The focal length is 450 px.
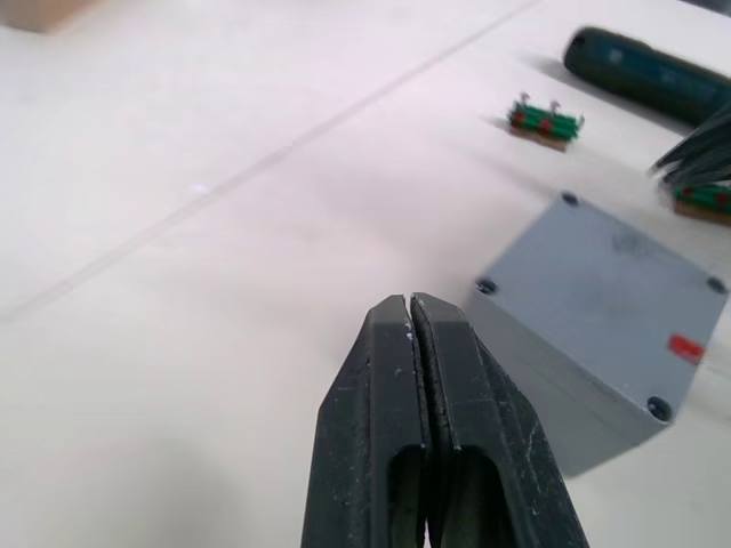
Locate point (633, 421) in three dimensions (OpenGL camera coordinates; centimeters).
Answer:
(8.3, -4.7, -14.0)

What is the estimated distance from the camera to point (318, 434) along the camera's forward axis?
0.061m

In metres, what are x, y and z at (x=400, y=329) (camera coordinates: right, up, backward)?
(0.005, -0.009, -0.075)

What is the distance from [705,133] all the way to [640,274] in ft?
0.246

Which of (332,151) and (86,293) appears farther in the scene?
(332,151)

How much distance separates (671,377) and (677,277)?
50 mm

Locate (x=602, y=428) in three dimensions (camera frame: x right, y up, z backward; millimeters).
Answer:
(79, -52, -150)

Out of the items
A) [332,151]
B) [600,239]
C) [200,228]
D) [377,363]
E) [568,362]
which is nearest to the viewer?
[377,363]

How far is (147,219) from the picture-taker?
233 mm

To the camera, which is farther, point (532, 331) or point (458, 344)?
point (532, 331)

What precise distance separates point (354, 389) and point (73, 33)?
0.410 meters

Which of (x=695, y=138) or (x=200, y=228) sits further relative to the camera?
(x=200, y=228)

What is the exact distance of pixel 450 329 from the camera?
0.244 ft

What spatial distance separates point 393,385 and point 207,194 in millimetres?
216

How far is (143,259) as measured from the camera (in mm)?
216

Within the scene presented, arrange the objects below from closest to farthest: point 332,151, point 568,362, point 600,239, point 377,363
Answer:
point 377,363, point 568,362, point 600,239, point 332,151

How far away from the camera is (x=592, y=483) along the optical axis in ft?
0.557

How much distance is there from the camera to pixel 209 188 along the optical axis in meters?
0.253

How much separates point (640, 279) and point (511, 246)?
1.98 inches

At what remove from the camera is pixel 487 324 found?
15.8 centimetres

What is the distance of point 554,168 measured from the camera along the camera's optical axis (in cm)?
30.4

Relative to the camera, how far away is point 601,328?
15.3 centimetres

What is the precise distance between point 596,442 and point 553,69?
34.9 cm
